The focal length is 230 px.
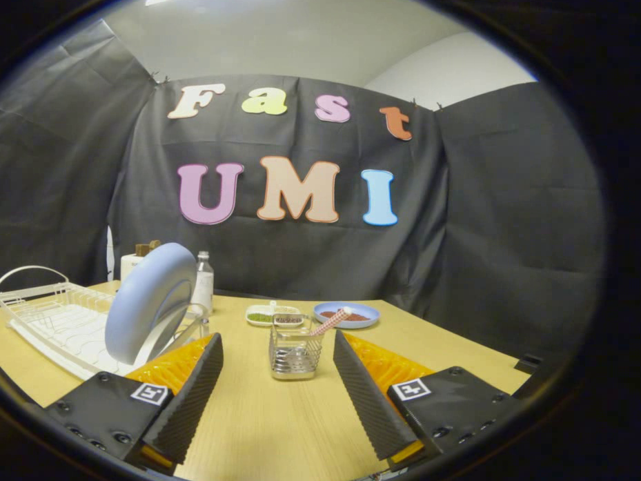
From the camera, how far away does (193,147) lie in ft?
2.75

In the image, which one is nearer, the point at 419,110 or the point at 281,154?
the point at 281,154

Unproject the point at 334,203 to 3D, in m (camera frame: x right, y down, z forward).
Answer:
(0.070, -0.194, 1.016)

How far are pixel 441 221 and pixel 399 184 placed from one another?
32.4 cm

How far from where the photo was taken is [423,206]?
1072 mm

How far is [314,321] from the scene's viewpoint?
0.60 meters

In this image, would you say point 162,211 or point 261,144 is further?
point 261,144

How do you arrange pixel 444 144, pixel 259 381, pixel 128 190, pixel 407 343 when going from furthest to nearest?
pixel 444 144, pixel 128 190, pixel 407 343, pixel 259 381

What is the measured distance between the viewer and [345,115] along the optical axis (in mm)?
1019

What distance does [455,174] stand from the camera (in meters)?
1.04

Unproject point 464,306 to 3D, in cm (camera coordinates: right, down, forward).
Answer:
(71.0, 34.2, 87.4)

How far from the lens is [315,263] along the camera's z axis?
1.00 meters

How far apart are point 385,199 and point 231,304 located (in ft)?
2.85

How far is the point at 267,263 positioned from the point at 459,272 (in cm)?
93.5

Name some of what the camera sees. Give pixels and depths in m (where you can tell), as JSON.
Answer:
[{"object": "white wire dish rack", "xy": [55, 315]}, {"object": "clear bottle", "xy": [204, 281]}, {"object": "white box", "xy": [132, 264]}, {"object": "pale blue plate", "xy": [150, 303]}, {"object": "pink checked handle", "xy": [332, 320], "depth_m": 0.289}, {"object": "small white dish", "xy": [265, 312], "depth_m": 0.604}]

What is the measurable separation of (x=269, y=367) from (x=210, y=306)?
0.978ft

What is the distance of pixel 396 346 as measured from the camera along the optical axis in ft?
1.44

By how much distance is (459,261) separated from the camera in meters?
0.97
